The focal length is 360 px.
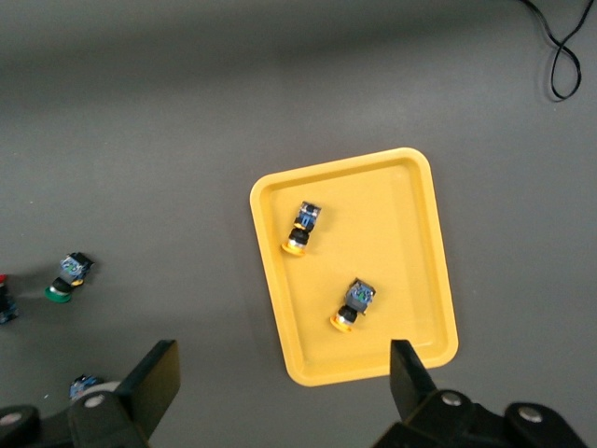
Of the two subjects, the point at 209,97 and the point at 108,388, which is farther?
the point at 108,388

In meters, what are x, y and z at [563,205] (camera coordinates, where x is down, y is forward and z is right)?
(-0.029, 0.537, 0.395)

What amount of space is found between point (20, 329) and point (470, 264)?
2.519 ft

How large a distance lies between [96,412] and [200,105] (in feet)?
1.730

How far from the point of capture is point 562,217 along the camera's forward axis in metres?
0.540

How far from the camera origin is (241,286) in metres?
0.588

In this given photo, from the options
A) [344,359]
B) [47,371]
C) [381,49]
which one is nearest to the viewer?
[381,49]

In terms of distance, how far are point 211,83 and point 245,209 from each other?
0.201 metres

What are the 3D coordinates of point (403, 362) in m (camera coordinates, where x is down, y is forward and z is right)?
(0.049, 0.129, 0.037)

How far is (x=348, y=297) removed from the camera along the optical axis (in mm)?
548

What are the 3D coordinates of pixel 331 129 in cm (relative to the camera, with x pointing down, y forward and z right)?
(-14.6, 54.9, 4.7)

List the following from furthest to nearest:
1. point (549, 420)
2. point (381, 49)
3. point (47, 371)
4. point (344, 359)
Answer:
point (47, 371) > point (344, 359) > point (381, 49) > point (549, 420)

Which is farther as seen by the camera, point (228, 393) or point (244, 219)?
point (228, 393)

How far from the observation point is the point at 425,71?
530 millimetres

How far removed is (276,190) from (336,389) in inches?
13.48

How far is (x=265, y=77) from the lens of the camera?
547 mm

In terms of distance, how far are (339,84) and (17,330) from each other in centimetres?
68.7

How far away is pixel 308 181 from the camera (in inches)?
21.71

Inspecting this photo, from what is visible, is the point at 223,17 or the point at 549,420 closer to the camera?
the point at 549,420

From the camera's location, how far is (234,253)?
0.583 metres

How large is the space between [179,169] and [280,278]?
0.236 meters

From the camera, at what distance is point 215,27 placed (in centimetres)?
54.4

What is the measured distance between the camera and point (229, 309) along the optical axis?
59.5 cm
